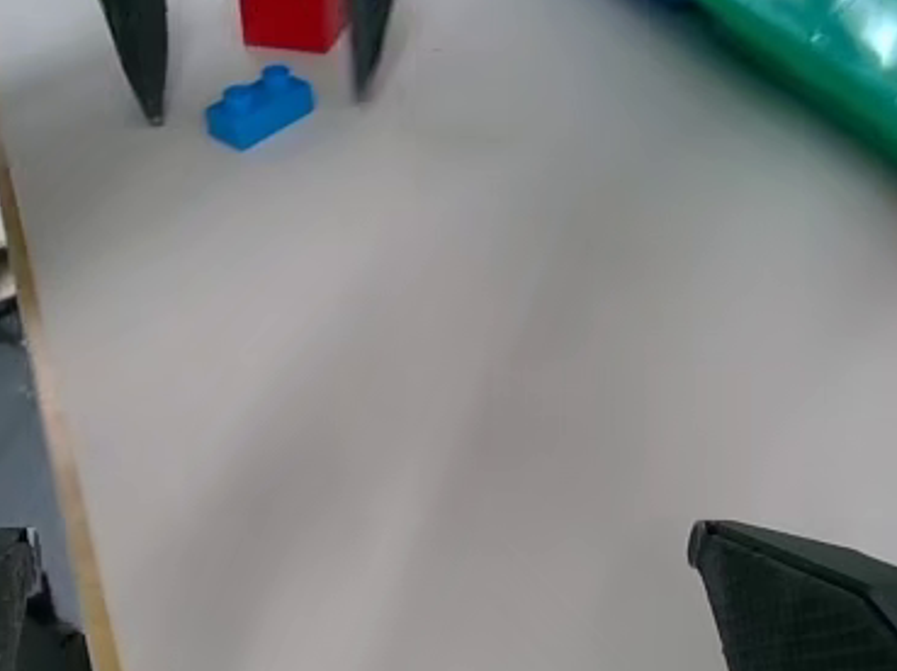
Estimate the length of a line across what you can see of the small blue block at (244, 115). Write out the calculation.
Real size ≈ 3.2 cm
Opposite edges: (211, 134), (304, 82)
Apparent size = √((304 - 211)² + (134 - 82)²) = 107 px
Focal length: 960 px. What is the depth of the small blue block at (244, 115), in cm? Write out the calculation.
Distance = focal length × real size / apparent size = 960 × 3.2 / 107 = 28.7 cm
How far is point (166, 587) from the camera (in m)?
0.182
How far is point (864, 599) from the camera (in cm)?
7.4
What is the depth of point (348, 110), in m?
0.294
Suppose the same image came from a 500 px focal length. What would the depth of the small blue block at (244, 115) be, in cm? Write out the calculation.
Distance = focal length × real size / apparent size = 500 × 3.2 / 107 = 15.0 cm
